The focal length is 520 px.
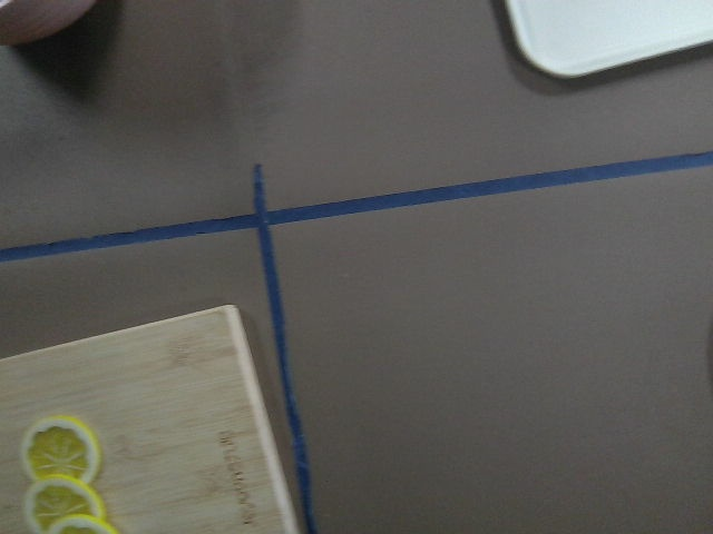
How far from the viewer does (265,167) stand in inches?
14.79

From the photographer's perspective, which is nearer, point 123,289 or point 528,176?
point 528,176

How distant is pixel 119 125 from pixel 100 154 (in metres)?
0.026

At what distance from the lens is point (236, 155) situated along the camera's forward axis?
37.7 cm

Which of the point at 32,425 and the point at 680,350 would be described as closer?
the point at 680,350

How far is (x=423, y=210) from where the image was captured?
0.366 m

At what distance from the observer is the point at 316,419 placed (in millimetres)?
374

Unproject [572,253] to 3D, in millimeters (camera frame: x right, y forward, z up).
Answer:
(148, 357, 12)

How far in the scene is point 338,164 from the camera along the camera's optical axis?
0.371m

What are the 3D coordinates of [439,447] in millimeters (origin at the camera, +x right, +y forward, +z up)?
(58, 367, -126)

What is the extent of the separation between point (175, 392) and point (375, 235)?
0.593 feet

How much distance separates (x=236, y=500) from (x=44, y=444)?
14.6cm

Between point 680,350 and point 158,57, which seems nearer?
point 680,350

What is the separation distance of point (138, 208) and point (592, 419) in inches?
14.11

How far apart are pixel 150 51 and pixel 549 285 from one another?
334 mm

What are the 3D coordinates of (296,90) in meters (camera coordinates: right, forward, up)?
(-0.043, 0.373, 0.129)

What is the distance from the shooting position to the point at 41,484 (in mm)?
372

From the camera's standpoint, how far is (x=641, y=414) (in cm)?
35.5

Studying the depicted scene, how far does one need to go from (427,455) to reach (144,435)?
0.663 ft

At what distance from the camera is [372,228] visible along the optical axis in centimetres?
36.9

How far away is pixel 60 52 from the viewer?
1.275 ft
